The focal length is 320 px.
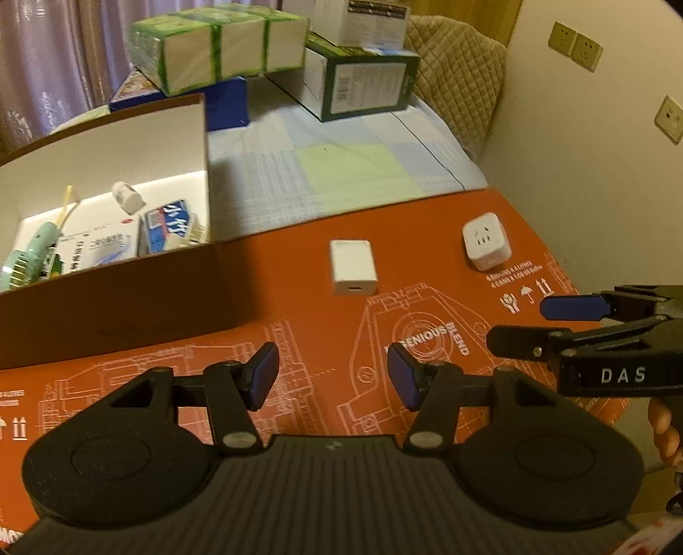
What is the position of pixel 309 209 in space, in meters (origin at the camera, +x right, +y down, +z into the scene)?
(-0.030, -0.073, 0.356)

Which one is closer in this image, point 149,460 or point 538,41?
point 149,460

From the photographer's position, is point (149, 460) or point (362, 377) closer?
point (149, 460)

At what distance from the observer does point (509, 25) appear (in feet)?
1.974

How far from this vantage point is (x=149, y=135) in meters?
0.302

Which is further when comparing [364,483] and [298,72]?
[298,72]

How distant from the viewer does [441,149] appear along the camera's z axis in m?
0.481

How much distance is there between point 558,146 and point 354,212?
704 millimetres

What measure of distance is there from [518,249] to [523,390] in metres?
0.348

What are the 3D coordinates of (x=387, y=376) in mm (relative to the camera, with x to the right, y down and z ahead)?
(43, 85, 254)

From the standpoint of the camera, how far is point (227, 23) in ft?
1.000

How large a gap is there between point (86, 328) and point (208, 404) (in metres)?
0.195

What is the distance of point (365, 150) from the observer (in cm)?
44.5

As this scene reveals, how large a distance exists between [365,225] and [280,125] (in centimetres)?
24.0

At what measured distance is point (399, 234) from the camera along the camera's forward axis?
356 millimetres

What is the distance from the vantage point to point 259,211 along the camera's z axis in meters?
0.346

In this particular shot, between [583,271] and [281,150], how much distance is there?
2.717ft

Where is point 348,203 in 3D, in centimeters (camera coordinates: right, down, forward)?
(1.5, -8.3, 36.9)

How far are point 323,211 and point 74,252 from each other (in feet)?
0.918

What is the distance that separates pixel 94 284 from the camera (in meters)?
0.158

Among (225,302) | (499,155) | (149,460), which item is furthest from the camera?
(499,155)

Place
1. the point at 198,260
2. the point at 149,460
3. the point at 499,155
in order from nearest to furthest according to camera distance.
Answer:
the point at 149,460 → the point at 198,260 → the point at 499,155

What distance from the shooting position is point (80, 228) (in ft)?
0.971
